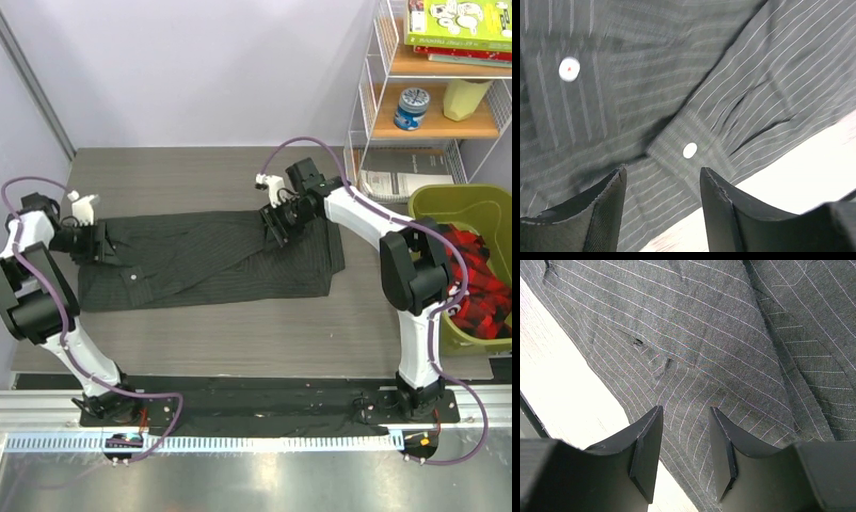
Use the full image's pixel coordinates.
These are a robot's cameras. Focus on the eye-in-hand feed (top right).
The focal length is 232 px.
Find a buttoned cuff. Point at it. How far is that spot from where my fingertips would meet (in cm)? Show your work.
Where the fingertips would meet: pixel (664, 170), depth: about 14.9 cm
Buttoned cuff: pixel (689, 150), depth: about 21.2 cm
Ahead = object depth - fingertip depth = 21.2 - 14.9 = 6.3 cm
Right of the fingertips: about 2.1 cm
Down from the fingertips: about -1.1 cm
Total distance = sqrt(ahead^2 + right^2 + down^2) = sqrt(6.3^2 + 2.1^2 + (-1.1)^2) = 6.7 cm
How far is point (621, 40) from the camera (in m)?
0.156
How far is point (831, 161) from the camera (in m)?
0.351
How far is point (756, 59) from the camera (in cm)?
21.3
